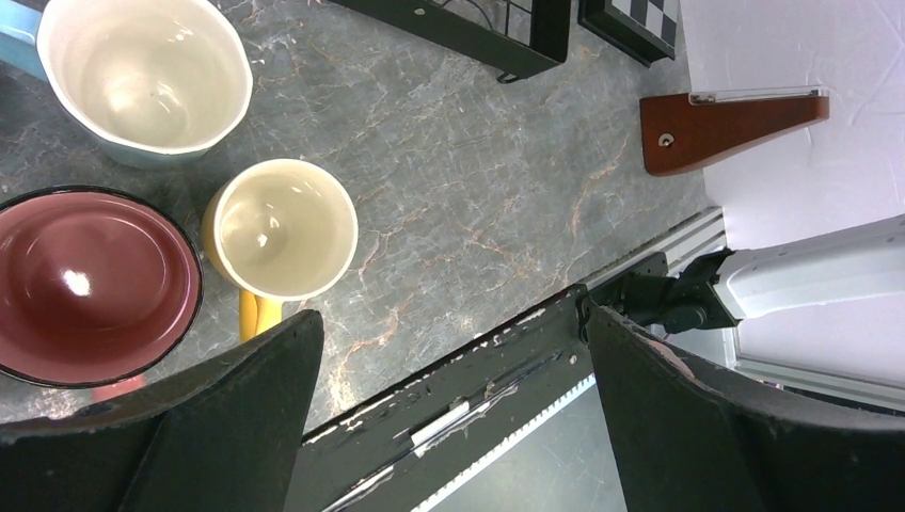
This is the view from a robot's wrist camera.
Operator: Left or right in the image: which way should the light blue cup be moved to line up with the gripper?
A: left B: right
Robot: B
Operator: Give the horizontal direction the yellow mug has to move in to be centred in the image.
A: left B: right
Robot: B
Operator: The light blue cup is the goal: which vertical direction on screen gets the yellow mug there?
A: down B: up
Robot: B
